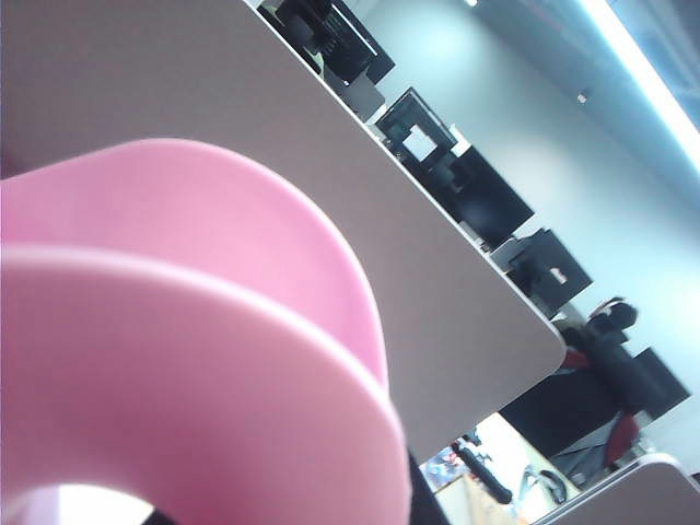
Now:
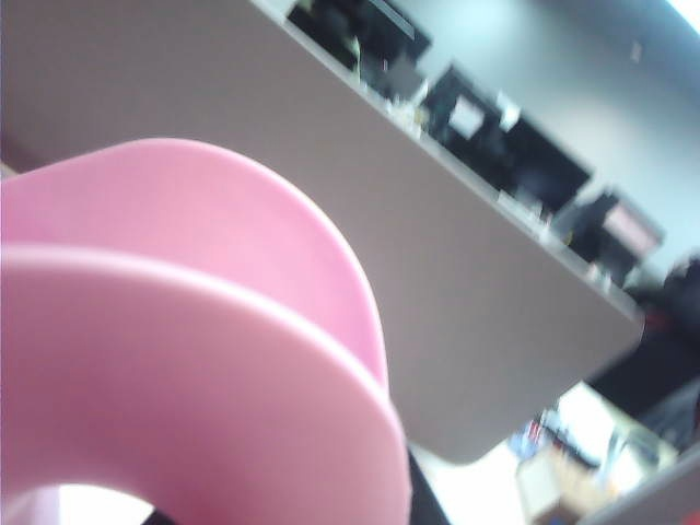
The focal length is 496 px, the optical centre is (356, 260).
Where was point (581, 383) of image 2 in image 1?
[498, 412]
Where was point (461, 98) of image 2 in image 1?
[417, 124]
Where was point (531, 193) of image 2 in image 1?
[473, 228]
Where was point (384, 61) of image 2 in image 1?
[344, 77]
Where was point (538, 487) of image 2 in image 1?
[451, 514]
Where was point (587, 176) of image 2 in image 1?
[528, 213]
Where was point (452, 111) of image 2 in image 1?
[407, 135]
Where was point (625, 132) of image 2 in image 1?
[564, 178]
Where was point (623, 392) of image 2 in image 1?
[540, 424]
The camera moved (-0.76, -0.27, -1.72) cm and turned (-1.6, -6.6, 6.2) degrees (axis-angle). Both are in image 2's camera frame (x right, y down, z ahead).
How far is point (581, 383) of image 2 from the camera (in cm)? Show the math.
Match in image 1: (498, 412)
Lens distortion: small
With the camera's turn undone = (498, 412) rotated by (1.6, 6.6, -6.2) degrees = (576, 383)
Shift in x = 576 - 581 = -5 px, too small to triangulate
Depth by eye ≈ 59.7 cm
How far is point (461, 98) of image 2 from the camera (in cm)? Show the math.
Match in image 1: (417, 124)
Lens distortion: small
With the camera's turn undone = (417, 124) rotated by (1.6, 6.6, -6.2) degrees = (460, 97)
Shift in x = 460 - 461 = -1 px, too small to triangulate
Depth by eye ≈ 329.2 cm
